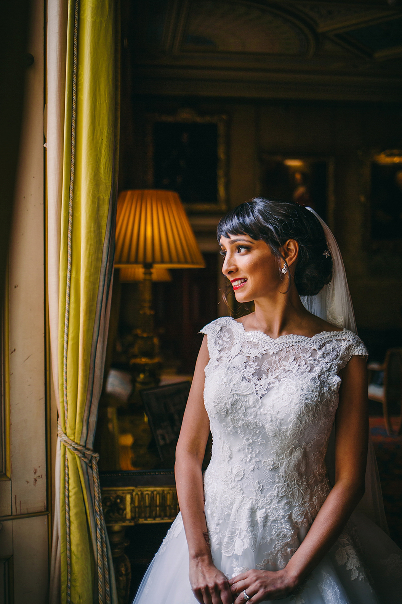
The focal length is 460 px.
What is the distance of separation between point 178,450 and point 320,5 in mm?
6237

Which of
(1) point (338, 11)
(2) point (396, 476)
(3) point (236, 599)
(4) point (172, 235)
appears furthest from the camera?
(1) point (338, 11)

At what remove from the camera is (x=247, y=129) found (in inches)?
320

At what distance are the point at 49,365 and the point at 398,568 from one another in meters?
1.28

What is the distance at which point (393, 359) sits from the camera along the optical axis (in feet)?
24.6

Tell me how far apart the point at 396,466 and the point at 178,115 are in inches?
246

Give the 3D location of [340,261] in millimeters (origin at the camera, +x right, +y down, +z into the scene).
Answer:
(470, -134, 1553)

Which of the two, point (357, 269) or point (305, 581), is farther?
point (357, 269)

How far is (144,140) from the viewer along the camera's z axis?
784 centimetres

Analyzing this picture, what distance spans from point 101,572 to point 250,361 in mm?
858

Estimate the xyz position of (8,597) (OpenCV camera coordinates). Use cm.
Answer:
(-64, 98, 156)

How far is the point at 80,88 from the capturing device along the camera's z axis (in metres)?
1.53

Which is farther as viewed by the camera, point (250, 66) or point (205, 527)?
point (250, 66)

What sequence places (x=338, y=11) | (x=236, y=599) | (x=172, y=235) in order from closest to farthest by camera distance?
(x=236, y=599), (x=172, y=235), (x=338, y=11)

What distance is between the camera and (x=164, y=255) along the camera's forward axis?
2.30 m

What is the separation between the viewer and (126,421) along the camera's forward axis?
2522 millimetres

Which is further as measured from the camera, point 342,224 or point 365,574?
point 342,224

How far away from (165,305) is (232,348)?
22.5 ft

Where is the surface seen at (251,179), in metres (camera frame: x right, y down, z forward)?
(0.90, -2.16, 8.18)

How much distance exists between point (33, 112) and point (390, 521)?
3.38 metres

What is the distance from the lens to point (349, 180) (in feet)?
27.2

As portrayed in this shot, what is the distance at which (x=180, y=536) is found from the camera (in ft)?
4.61

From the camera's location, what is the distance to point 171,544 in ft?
4.62
